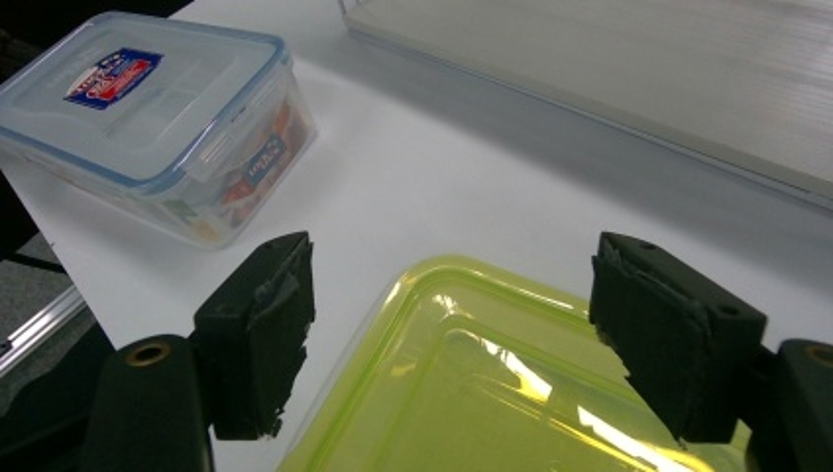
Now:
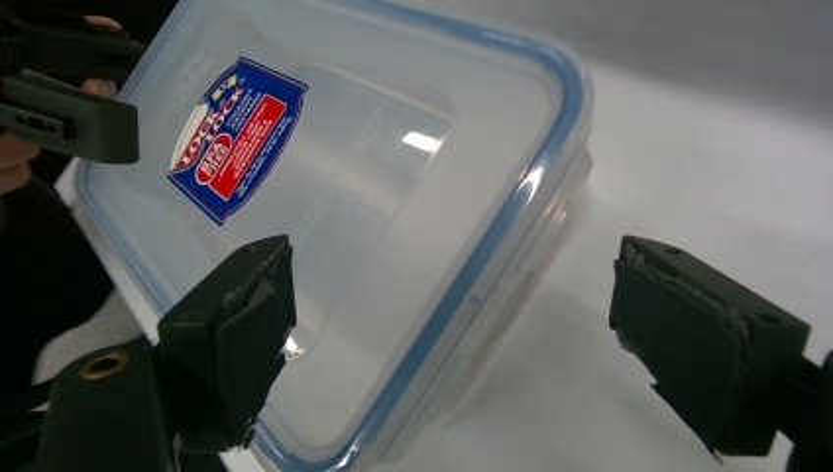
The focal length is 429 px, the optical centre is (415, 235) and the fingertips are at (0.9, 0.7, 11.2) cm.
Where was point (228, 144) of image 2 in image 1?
[112, 80]
